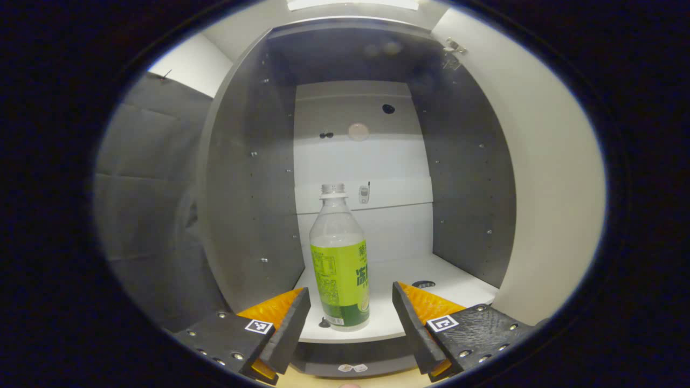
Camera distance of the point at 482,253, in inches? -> 9 inches
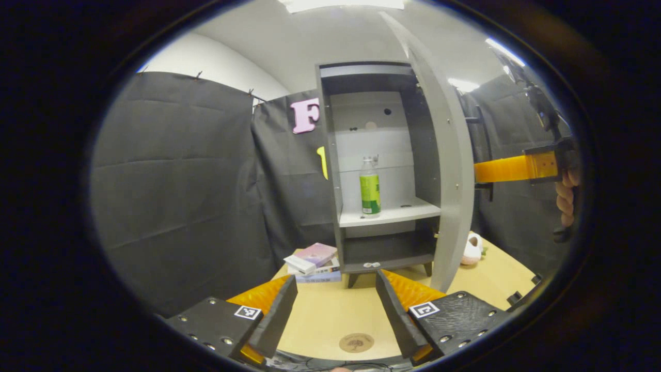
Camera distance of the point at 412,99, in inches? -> 22 inches
